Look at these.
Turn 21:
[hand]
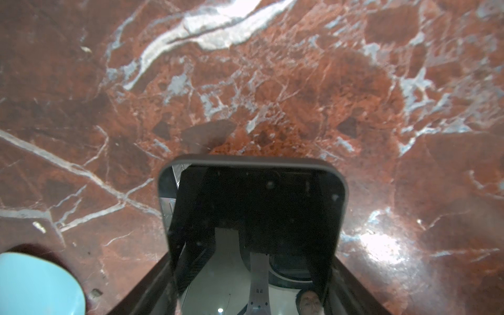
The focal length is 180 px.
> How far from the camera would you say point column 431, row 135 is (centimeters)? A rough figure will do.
Point column 431, row 135 sits about 8 centimeters away.
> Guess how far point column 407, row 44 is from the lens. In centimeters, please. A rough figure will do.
I'd say 7 centimeters.
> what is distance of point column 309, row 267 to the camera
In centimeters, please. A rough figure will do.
Close to 9 centimeters.
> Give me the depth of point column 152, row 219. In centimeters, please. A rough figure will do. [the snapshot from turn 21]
Maybe 10 centimeters.
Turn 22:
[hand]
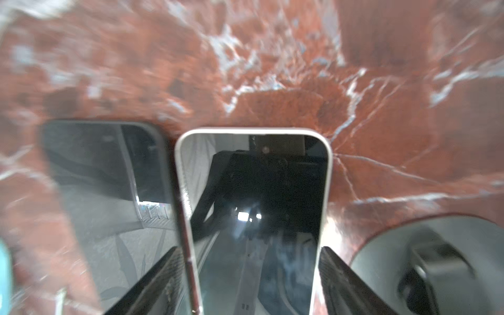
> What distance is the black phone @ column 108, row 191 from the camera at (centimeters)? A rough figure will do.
It's roughly 10 centimeters from the lens.
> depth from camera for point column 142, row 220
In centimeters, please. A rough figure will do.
10 centimeters or so.
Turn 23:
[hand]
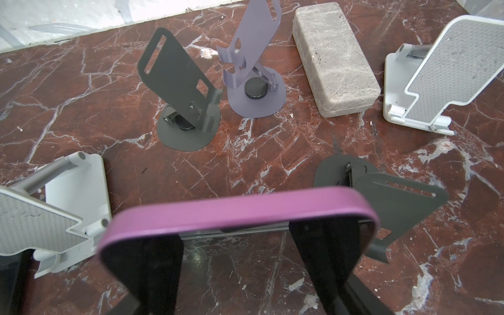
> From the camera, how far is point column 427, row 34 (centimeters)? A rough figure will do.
That's 28 centimeters.
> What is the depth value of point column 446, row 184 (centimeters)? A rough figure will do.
Point column 446, row 184 sits about 20 centimeters away.
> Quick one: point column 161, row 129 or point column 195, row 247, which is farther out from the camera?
Point column 161, row 129 is deeper.
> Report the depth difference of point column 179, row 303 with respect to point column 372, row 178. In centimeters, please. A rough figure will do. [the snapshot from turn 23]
Close to 5 centimeters.
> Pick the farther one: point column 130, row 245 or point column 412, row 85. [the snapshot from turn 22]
point column 130, row 245
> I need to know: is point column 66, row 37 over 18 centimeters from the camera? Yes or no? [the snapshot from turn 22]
No.
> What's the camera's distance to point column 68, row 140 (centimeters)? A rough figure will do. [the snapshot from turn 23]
Point column 68, row 140 sits about 23 centimeters away.
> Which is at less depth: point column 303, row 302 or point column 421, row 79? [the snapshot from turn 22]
Point column 421, row 79 is nearer.
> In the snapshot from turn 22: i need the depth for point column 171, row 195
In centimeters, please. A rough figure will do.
About 9 centimeters from the camera.
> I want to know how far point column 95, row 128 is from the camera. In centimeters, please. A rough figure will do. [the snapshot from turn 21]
Close to 9 centimeters.
